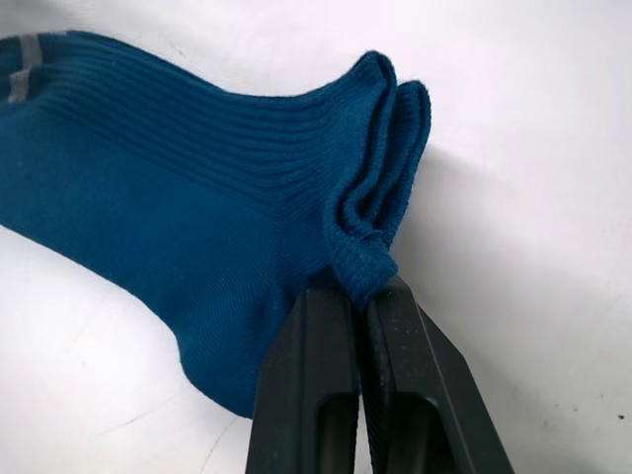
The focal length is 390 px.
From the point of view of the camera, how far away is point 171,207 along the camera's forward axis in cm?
12.7

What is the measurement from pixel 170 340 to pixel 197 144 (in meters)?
0.065

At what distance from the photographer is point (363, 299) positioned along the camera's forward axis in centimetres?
7.2

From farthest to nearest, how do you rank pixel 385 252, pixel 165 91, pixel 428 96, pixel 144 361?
1. pixel 165 91
2. pixel 144 361
3. pixel 428 96
4. pixel 385 252

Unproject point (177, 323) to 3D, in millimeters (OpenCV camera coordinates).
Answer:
(-43, 26, 117)

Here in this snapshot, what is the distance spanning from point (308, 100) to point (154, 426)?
10.9cm

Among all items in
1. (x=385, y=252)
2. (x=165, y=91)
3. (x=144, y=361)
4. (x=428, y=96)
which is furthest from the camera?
(x=165, y=91)

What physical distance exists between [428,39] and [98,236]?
0.452 feet

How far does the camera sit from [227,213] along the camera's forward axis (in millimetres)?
122

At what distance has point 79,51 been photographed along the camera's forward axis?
0.155 m

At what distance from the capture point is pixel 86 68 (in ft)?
0.481

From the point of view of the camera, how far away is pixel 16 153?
0.141 meters

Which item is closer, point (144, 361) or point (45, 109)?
point (144, 361)

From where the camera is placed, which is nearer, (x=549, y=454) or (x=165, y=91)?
(x=549, y=454)

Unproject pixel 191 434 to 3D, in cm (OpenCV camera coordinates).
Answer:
(-3.7, 5.7, 11.1)

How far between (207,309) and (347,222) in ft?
0.185

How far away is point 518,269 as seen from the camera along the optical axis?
11.4 centimetres

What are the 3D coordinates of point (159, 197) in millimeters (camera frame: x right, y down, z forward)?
(-53, -13, 129)

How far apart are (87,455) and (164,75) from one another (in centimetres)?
13.0

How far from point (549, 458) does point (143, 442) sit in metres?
0.112

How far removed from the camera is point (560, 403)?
102 millimetres

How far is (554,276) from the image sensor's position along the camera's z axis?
0.368 ft
